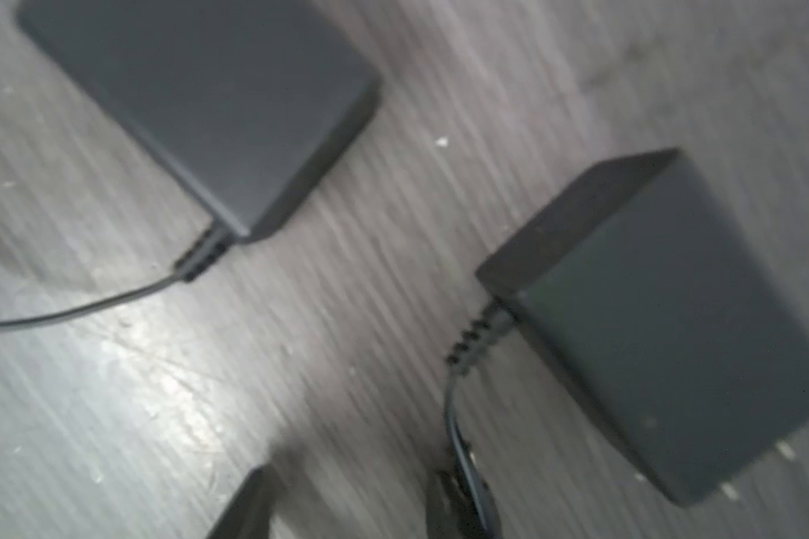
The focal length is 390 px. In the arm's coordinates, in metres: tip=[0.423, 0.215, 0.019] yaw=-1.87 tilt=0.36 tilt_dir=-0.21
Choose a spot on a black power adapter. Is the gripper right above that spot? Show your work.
Black power adapter: at (740, 383)
Where the gripper would land: (350, 481)
Gap right in the image ≈ 0.068 m
Gap up in the image ≈ 0.035 m
Image right, in the arm's axes = (cos(yaw), sin(yaw)) = (cos(-1.87), sin(-1.87)) = (-0.295, -0.956)
Image up, in the arm's axes = (-sin(yaw), cos(yaw)) = (0.956, -0.295)
Move = gap right × image right + gap up × image up = 0.068 × (-0.295, -0.956) + 0.035 × (0.956, -0.295) = (0.013, -0.075) m
New position = tip + move = (0.423, 0.215) + (0.013, -0.075) = (0.436, 0.140) m
Distance to move = √(0.013² + (-0.075)²) = 0.076 m
Lined up (within 0.02 m)? 0.076 ≥ 0.02, so no
